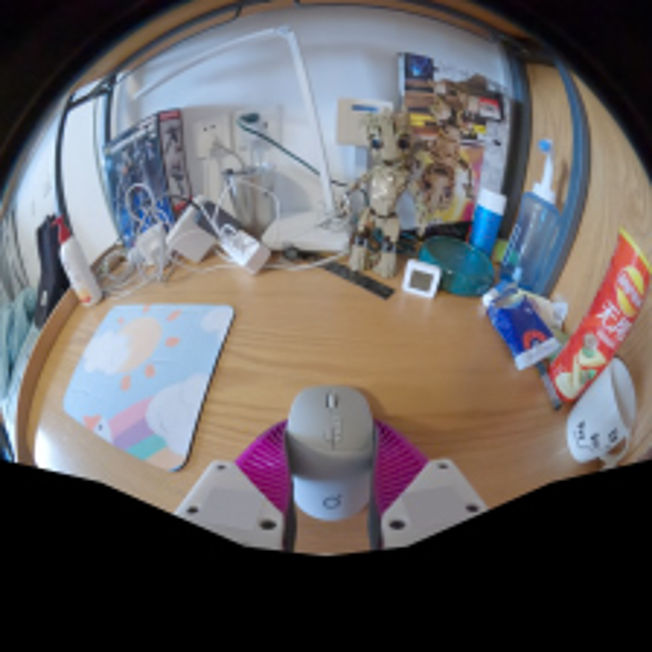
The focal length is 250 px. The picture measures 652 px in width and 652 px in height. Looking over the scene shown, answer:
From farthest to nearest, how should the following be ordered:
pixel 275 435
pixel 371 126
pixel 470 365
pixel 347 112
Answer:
pixel 347 112 → pixel 371 126 → pixel 470 365 → pixel 275 435

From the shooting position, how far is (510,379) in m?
0.218

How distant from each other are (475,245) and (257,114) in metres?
0.444

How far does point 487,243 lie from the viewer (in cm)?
34.2

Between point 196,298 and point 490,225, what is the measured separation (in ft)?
1.501

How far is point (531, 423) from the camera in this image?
0.584 feet

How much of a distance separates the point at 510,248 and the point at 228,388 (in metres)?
0.428

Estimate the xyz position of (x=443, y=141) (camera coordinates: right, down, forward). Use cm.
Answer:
(18.0, -28.2, 27.9)

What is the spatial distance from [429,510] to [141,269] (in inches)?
21.53

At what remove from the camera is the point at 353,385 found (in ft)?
0.744

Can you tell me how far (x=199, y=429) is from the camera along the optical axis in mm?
193

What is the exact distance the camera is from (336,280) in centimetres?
33.9

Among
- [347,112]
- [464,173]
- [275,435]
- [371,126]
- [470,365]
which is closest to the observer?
[275,435]

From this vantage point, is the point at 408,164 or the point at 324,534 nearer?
the point at 324,534

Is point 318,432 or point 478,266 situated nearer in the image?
point 318,432

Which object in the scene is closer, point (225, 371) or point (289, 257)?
point (225, 371)

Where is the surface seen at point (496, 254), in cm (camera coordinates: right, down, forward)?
(29.0, -12.1, 35.2)

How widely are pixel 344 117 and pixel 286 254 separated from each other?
0.794 ft

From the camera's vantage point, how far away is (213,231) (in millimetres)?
331

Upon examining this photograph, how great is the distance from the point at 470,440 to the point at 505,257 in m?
0.308

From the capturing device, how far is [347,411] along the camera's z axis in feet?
0.476

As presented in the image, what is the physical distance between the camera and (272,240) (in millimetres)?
376

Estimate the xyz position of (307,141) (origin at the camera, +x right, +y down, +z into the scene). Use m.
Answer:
(-0.035, -0.326, 0.363)
